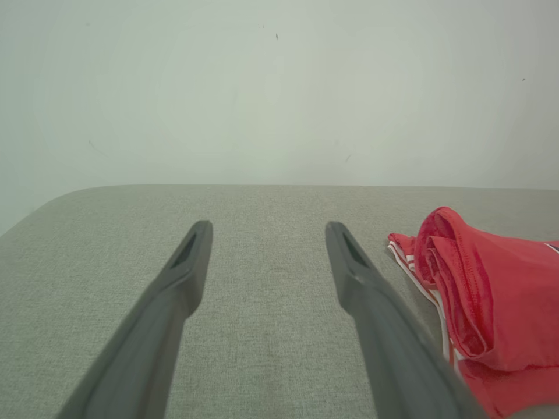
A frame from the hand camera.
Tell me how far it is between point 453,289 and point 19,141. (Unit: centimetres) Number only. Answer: 83.3
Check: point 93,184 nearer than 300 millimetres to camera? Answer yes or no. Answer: no
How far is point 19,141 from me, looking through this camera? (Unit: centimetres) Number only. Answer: 58.2
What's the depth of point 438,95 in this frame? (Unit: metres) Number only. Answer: 0.667
